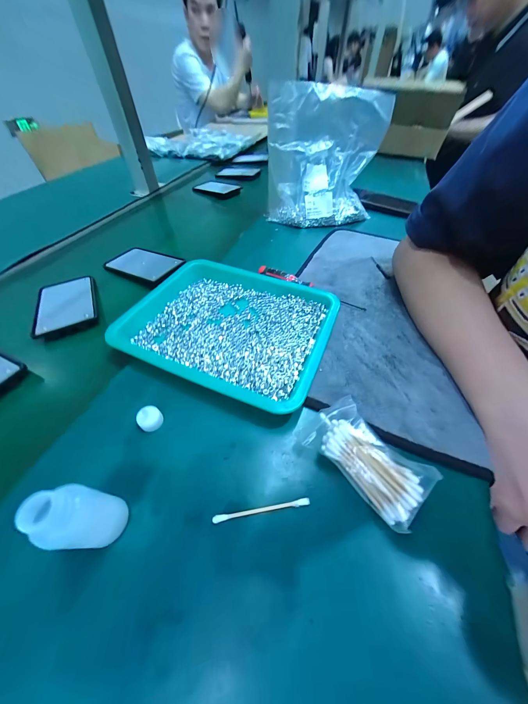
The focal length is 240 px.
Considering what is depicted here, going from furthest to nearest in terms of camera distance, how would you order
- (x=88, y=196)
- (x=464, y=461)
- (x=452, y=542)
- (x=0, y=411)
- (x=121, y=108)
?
(x=88, y=196) > (x=121, y=108) > (x=0, y=411) > (x=464, y=461) > (x=452, y=542)

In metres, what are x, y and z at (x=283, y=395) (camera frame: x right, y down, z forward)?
(0.018, 0.040, 0.220)

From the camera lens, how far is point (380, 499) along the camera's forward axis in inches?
6.74

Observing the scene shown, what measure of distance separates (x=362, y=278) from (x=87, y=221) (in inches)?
36.37

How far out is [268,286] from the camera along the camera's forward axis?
31.3cm

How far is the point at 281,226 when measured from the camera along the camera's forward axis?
18.38 inches

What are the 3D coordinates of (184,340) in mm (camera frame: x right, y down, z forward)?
(-90, -13, 270)

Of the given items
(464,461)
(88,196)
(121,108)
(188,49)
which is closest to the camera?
(464,461)

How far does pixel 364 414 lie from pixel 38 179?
6.056 feet

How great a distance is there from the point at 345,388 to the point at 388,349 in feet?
0.265

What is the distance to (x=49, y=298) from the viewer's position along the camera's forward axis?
1.089 ft

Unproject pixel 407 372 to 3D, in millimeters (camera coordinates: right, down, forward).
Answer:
(152, 21, 253)

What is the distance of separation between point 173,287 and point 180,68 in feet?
4.465

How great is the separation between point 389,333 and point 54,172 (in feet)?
4.677

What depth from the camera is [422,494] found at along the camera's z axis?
168 millimetres

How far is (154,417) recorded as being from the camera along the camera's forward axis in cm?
21.0

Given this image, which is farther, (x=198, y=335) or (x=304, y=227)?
(x=304, y=227)

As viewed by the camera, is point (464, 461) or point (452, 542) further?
point (464, 461)

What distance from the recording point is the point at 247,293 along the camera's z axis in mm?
325

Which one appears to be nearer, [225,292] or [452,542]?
[452,542]

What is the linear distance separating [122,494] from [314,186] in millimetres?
525

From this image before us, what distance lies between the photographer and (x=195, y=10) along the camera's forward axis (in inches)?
37.29

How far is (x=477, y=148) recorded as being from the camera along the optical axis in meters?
0.220
